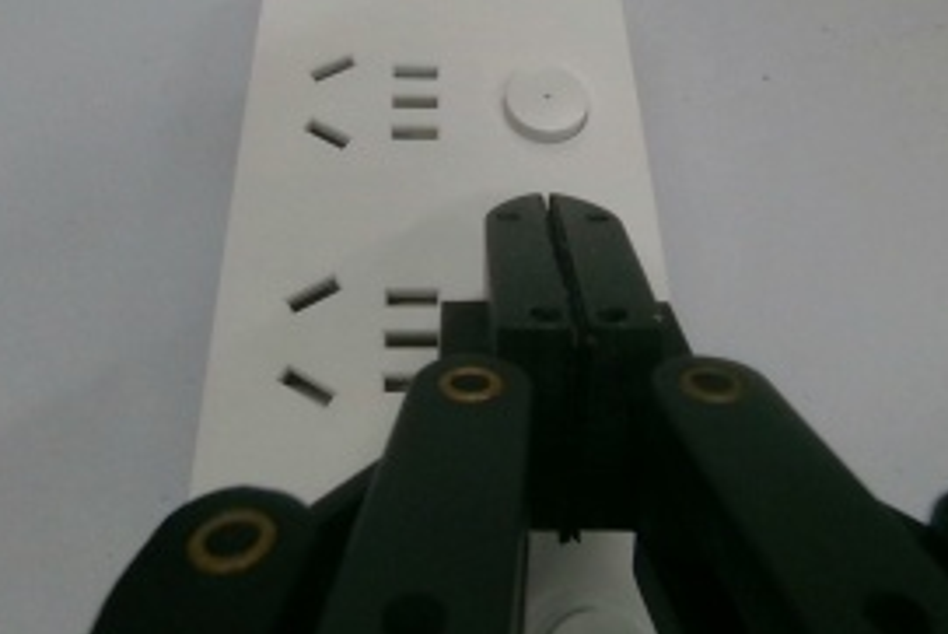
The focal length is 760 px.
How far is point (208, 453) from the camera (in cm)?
9.9
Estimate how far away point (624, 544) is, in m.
0.082
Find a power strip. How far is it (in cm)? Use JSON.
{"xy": [446, 99], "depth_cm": 12.9}
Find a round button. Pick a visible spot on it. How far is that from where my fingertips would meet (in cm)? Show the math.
Where the fingertips would meet: at (533, 271), depth: about 11.4 cm
Round button: at (543, 89), depth: about 12.9 cm
Ahead = object depth - fingertip depth = 12.9 - 11.4 = 1.5 cm
Right of the fingertips: about 0.3 cm
Down from the fingertips: about -3.0 cm
Total distance = sqrt(ahead^2 + right^2 + down^2) = sqrt(1.5^2 + 0.3^2 + (-3.0)^2) = 3.4 cm
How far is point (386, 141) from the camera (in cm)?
12.4
